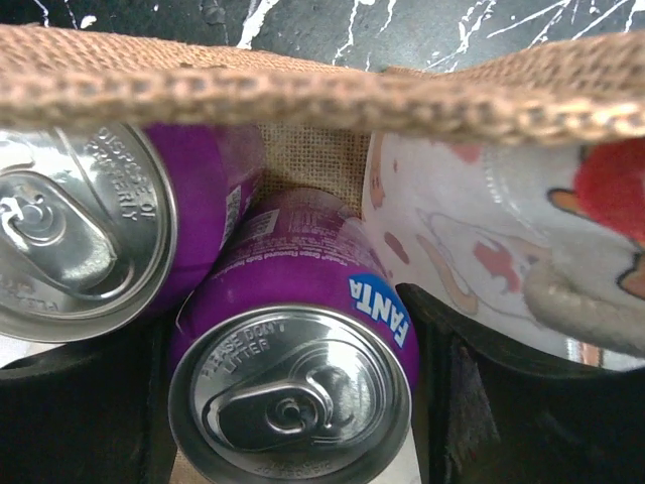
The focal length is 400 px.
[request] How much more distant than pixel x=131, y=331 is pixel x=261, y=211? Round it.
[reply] ~4 cm
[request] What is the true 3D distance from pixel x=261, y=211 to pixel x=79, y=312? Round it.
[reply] ~7 cm
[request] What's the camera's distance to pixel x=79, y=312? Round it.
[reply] ~8 cm
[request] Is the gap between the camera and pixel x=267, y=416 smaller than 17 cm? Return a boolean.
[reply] true
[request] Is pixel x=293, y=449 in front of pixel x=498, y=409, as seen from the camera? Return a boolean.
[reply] false
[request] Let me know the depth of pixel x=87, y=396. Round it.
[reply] ~7 cm
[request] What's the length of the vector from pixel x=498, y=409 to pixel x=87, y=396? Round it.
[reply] ~7 cm
